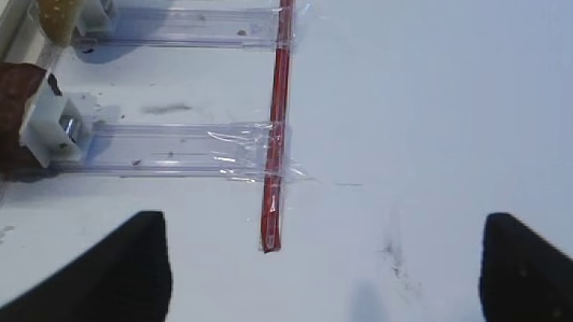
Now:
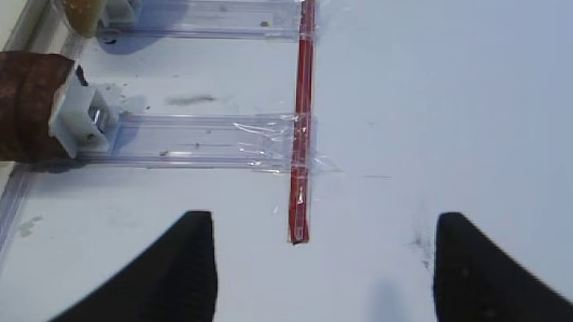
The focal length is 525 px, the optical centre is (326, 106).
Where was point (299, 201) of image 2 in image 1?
[272, 210]
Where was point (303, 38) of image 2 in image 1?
[279, 47]
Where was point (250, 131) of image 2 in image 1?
[224, 140]
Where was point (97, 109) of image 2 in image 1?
[70, 118]
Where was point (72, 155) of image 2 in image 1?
[44, 165]
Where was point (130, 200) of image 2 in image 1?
[102, 210]
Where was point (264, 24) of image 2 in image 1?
[241, 33]
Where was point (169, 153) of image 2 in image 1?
[143, 162]
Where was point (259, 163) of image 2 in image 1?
[232, 171]
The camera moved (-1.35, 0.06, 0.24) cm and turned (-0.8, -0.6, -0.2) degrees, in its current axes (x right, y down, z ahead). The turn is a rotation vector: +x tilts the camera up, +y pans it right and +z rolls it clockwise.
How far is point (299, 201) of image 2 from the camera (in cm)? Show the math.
Match in image 1: (272, 210)
Lens distortion: small
With the camera's turn undone = (272, 210) rotated by (0.8, 0.6, 0.2) degrees = (277, 202)
Disparity in x = 277 − 299 = -22 px
Pixels from centre = 277 − 326 = -49 px
Depth = (focal length × move right − pixels from centre × move ahead) ÷ disparity = (525 × (-1.35) − (-49) × 0.24) ÷ (-22) = (-708.75 − (-11.76)) ÷ (-22) = -696.99 ÷ (-22) = 31.7 cm
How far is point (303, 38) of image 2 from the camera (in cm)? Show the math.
Match in image 1: (279, 47)
Lens distortion: small
With the camera's turn undone = (279, 47) rotated by (0.8, 0.6, 0.2) degrees = (285, 39)
Disparity in x = 285 − 303 = -18 px
Pixels from centre = 285 − 326 = -41 px
Depth = (focal length × move right − pixels from centre × move ahead) ÷ disparity = (525 × (-1.35) − (-41) × 0.24) ÷ (-18) = (-708.75 − (-9.84)) ÷ (-18) = -698.91 ÷ (-18) = 38.8 cm
